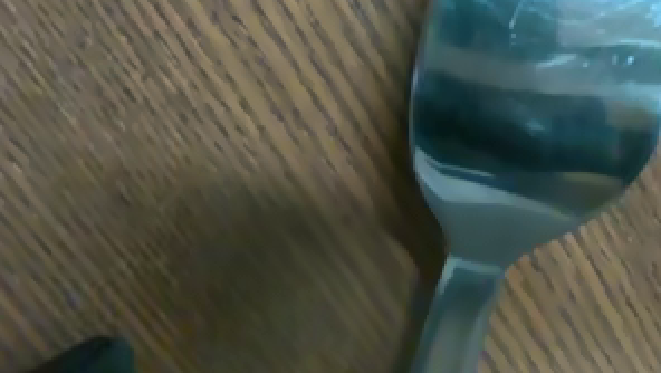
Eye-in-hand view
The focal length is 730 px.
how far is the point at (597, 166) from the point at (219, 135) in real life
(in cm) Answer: 4.6 centimeters.
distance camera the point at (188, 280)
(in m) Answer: 0.101 meters.
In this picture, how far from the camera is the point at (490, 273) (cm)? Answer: 9.1 centimeters.
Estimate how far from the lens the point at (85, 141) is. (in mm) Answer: 95 millimeters.
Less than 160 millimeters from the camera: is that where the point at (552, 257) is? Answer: Yep.
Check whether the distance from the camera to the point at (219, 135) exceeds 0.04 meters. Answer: Yep.
